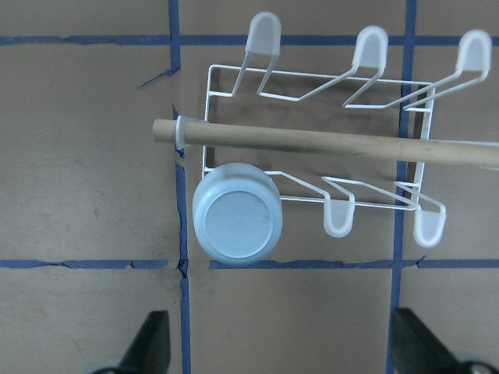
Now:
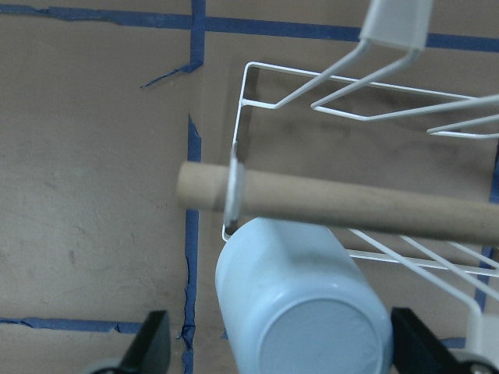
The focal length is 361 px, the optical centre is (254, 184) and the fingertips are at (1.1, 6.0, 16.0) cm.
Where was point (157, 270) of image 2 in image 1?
[158, 220]
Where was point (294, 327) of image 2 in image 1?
[223, 207]
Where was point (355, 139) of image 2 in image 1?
[293, 115]
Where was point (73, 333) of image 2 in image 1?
[100, 270]
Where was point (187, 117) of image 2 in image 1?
[171, 106]
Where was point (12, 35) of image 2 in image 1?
[45, 57]
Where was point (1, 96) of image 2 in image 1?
[40, 100]
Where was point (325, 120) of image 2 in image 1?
[270, 103]
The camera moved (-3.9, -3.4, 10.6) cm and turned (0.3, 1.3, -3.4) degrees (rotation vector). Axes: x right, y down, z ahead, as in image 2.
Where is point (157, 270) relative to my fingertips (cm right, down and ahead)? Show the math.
Same point in image 1: (158, 220)
Lens distortion: small
Without the rotation = (158, 220) rotated by (-0.3, -1.3, 3.4) degrees = (147, 216)
Shift in y = 216 - 270 = -54 px
Pixels from centre = 216 - 184 = 32 px
Depth = (focal length * move down - pixels from centre * move ahead) / shift = (361 * (-3.4) - 32 * 10.6) / (-54) = (-1227.4 - 339.2) / (-54) = -1566.6 / (-54) = 29.0 cm
Right of the camera = (x - centre x) * depth / focal length = (157 - 254) * 29.0 / 361 = -7.8 cm
Down from the camera = (y - centre y) * depth / focal length = (270 - 184) * 29.0 / 361 = 6.9 cm
Offset = (right, down, depth) - fingertips = (-7.8, 6.9, 29.0) - (1.1, 6.0, 16.0) = (-8.9, 0.9, 13.0) cm
Would the fingertips close on that exact spot? no
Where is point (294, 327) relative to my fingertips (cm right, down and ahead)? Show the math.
Same point in image 1: (223, 207)
Lens distortion: small
Without the rotation = (223, 207) rotated by (-0.3, -1.3, 3.4) degrees = (213, 207)
Shift in y = 207 - 327 = -120 px
Pixels from centre = 207 - 184 = 23 px
Depth = (focal length * move down - pixels from centre * move ahead) / shift = (361 * (-3.4) - 23 * 10.6) / (-120) = (-1227.4 - 243.8) / (-120) = -1471.2 / (-120) = 12.3 cm
Right of the camera = (x - centre x) * depth / focal length = (294 - 254) * 12.3 / 361 = 1.4 cm
Down from the camera = (y - centre y) * depth / focal length = (327 - 184) * 12.3 / 361 = 4.9 cm
Offset = (right, down, depth) - fingertips = (1.4, 4.9, 12.3) - (1.1, 6.0, 16.0) = (0.3, -1.1, -3.7) cm
Would the fingertips close on that exact spot? maybe
